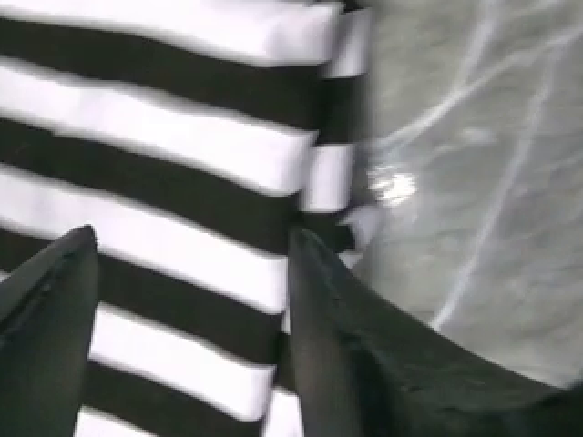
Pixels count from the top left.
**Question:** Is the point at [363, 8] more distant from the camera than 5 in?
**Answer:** Yes.

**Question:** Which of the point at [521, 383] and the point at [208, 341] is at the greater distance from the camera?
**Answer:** point at [208, 341]

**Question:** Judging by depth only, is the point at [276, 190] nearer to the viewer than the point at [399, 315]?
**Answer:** No.

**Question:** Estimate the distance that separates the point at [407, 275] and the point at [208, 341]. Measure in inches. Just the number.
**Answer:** 2.6

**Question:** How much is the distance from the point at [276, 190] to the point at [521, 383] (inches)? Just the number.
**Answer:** 5.2

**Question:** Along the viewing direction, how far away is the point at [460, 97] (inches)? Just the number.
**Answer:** 7.9

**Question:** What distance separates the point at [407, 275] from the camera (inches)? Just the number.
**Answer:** 8.9

